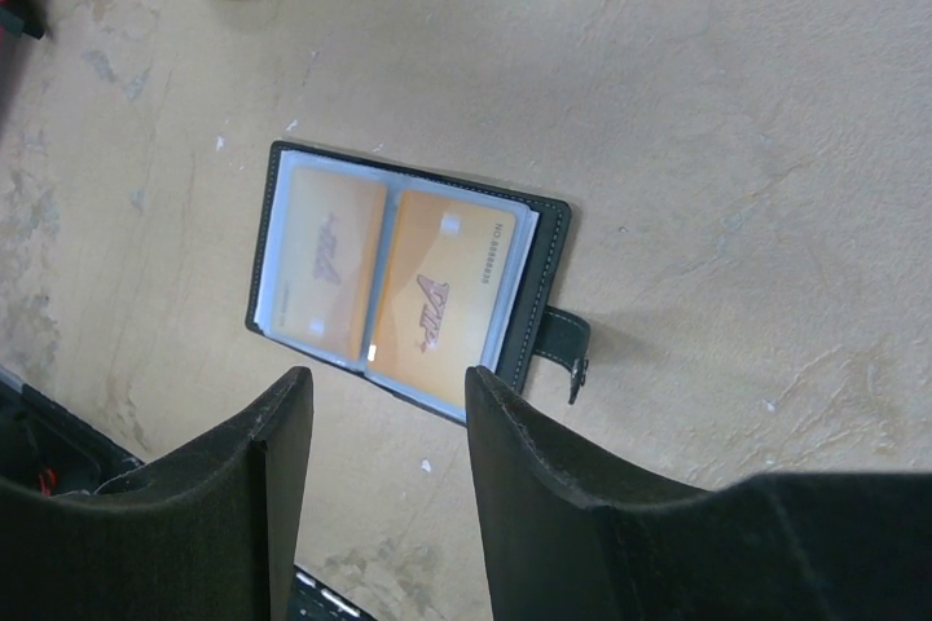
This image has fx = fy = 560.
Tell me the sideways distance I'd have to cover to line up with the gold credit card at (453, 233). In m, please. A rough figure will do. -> right: 0.03m
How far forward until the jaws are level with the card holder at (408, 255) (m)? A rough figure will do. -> 0.10m
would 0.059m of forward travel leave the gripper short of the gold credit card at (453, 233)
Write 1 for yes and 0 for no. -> 1
